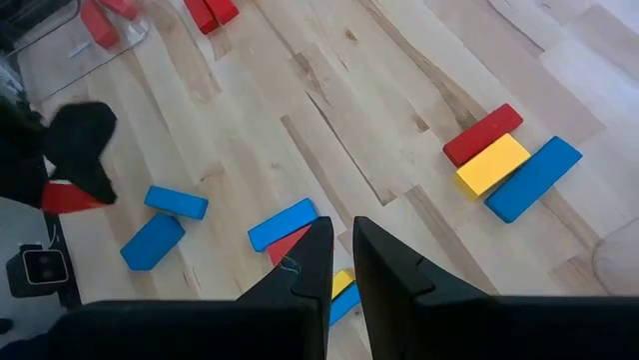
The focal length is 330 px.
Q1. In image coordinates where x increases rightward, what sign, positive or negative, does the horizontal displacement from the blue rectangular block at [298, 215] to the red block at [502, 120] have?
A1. positive

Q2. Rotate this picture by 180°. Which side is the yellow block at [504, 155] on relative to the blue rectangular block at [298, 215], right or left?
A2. left

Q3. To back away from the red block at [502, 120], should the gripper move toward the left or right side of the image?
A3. left

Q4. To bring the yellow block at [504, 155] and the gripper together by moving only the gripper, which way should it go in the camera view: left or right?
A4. right

